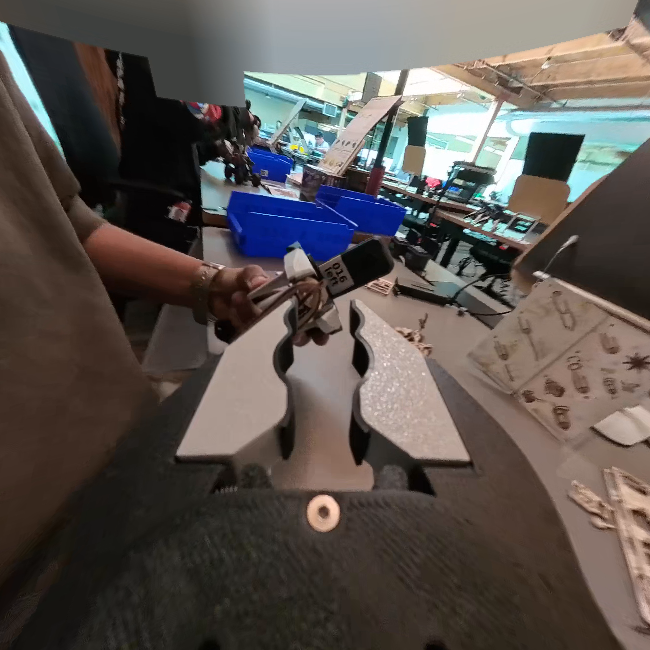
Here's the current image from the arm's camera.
How far does the camera sit from the surface at <585, 319> in centimetres?
37.9

What is the depth separation between the surface at <571, 649> and the surface at <452, 171>, the farther of the two in centimetres?
208.3

Is the surface at <482, 314> nearer than 32 centimetres to the camera or not?
No

